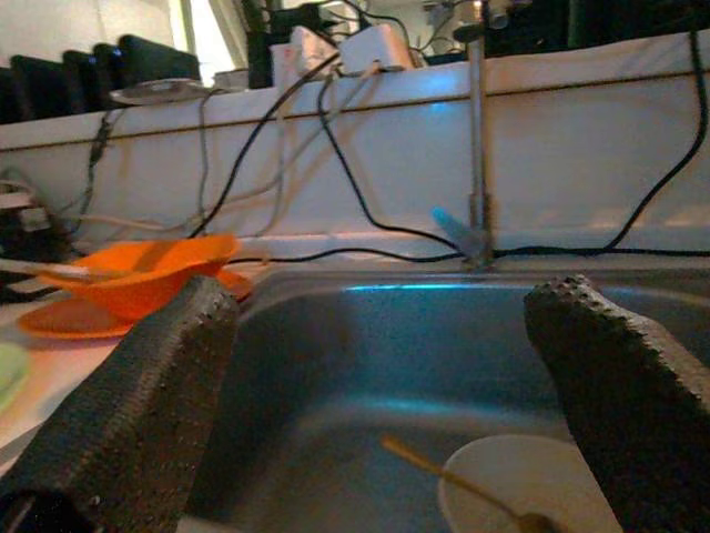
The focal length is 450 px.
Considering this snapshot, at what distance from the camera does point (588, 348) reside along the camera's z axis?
3.17 inches

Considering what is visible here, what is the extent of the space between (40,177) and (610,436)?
2.871ft

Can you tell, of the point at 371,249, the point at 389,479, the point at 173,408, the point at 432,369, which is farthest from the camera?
the point at 371,249

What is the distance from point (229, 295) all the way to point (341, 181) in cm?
49.1

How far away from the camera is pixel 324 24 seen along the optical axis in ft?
1.894

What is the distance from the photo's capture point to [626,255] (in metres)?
0.502

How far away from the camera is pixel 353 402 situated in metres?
0.528

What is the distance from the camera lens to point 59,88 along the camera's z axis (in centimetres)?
74.9

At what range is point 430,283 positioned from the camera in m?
0.499

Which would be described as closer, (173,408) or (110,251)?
(173,408)

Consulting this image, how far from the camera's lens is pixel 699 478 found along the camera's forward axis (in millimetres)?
58

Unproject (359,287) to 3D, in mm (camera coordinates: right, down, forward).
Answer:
(7, 29, 516)

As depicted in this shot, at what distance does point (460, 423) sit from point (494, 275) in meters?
0.167

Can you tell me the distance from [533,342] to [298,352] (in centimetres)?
42.6

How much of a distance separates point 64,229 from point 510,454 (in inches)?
28.90

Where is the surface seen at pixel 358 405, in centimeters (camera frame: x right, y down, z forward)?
(0.6, 17.0, 52.6)

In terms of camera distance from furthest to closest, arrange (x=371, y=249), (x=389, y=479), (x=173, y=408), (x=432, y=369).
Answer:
(x=371, y=249) > (x=432, y=369) > (x=389, y=479) > (x=173, y=408)

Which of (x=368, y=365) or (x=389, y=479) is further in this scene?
(x=368, y=365)

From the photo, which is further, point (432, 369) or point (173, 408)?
point (432, 369)

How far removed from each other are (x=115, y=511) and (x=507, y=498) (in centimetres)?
38.5

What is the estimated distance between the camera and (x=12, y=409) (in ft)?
0.985

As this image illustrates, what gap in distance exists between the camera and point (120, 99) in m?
0.587

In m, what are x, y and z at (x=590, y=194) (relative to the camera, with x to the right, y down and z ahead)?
(0.271, -0.077, 0.507)
